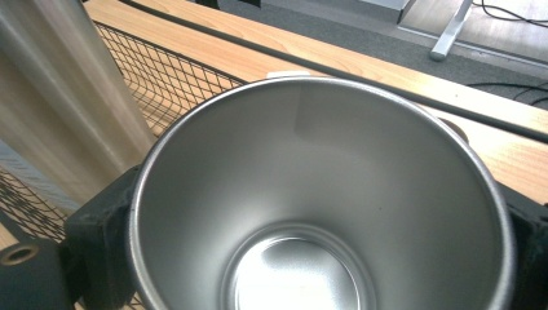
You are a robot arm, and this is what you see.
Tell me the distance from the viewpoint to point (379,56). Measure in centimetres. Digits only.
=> 138.7
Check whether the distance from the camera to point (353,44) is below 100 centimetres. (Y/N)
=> N
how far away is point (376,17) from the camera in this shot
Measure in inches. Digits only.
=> 63.0
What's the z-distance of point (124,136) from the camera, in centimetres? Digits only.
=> 18.5
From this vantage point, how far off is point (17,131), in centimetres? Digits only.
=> 13.6
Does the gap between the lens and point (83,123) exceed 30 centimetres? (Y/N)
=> N
